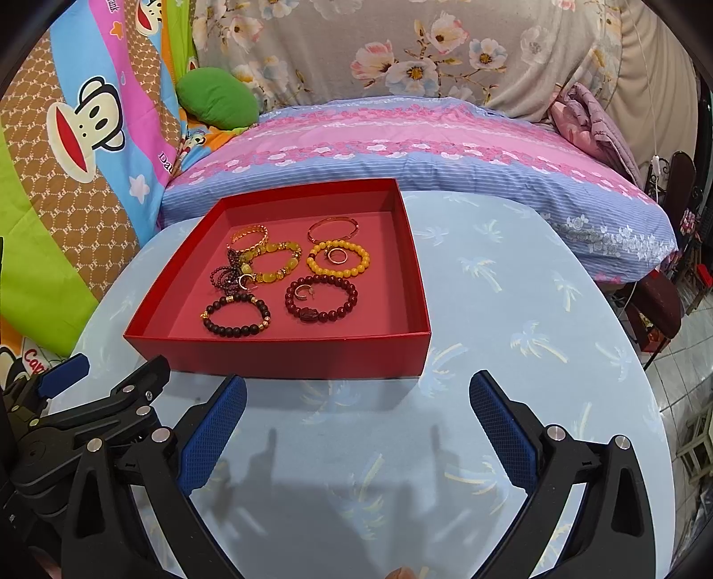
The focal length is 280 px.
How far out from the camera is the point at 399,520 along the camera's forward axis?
0.395 feet

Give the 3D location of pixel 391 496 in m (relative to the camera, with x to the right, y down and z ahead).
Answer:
(0.020, 0.116, 0.132)

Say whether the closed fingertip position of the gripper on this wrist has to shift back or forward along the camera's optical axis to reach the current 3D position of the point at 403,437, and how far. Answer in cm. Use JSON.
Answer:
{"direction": "forward", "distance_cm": 2.8}

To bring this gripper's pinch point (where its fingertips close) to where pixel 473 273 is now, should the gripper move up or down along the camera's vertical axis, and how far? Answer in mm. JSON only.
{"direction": "up", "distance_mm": 63}

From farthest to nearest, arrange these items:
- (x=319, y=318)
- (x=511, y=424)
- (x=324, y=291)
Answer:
(x=324, y=291)
(x=319, y=318)
(x=511, y=424)

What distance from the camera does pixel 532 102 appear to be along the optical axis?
0.740m

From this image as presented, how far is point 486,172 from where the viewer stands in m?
0.391

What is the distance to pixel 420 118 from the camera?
704mm

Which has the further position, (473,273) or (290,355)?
(473,273)

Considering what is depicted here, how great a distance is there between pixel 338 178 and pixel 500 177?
0.902 ft

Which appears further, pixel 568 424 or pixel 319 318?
pixel 319 318

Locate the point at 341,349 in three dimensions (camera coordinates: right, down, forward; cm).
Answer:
(-1.0, 2.9, 16.0)

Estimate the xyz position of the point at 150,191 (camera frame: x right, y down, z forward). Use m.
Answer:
(-0.408, -0.213, 0.400)

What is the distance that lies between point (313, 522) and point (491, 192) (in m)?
0.489

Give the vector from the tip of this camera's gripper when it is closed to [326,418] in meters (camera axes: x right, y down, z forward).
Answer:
(-0.022, 0.042, 0.041)

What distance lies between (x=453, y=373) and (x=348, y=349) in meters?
0.082

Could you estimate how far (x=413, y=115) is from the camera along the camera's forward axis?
737 mm

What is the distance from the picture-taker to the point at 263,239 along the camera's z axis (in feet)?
1.018

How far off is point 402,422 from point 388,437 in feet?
0.043

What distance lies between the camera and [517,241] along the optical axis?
0.946 ft

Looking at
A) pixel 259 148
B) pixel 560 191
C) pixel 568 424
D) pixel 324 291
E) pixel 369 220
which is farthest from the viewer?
pixel 259 148

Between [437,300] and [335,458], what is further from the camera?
[437,300]

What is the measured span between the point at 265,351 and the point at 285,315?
0.076m

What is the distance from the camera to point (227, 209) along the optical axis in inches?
13.40

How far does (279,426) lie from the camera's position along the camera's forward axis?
16.8 centimetres

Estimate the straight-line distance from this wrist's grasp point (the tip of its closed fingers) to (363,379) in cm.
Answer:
6.3

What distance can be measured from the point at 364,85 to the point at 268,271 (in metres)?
1.044
